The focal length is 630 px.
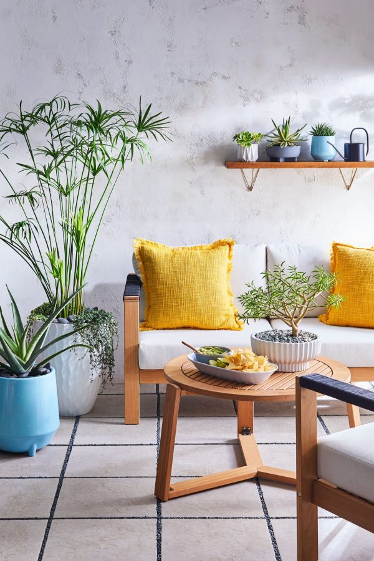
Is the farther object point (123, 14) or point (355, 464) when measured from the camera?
point (123, 14)

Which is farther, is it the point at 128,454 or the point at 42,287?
the point at 42,287

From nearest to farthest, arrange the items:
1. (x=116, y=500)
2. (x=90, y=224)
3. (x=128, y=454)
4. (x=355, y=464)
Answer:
(x=355, y=464), (x=116, y=500), (x=128, y=454), (x=90, y=224)

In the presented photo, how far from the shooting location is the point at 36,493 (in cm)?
241

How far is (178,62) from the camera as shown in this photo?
370cm

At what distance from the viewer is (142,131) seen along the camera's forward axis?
140 inches

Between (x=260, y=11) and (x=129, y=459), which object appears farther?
(x=260, y=11)

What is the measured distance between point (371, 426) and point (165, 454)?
2.63ft

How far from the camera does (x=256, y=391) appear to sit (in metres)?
2.16

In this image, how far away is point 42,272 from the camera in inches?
146

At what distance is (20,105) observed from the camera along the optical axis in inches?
137

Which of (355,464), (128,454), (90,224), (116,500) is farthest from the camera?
(90,224)

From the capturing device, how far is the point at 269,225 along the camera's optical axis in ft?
12.7

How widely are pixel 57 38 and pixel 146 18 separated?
1.76ft

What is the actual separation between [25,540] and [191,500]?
2.03 ft

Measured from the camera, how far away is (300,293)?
8.38ft

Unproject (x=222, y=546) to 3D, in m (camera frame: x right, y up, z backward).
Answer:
(0.12, -0.87, -2.04)

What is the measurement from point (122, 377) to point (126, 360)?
2.67 ft

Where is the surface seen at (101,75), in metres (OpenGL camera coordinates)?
(-0.50, 1.21, -3.68)

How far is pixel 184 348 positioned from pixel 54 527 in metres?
1.16

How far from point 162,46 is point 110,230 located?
113 cm

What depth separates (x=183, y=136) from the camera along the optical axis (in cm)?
378

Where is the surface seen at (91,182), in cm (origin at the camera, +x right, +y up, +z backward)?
(-58, 59, -376)
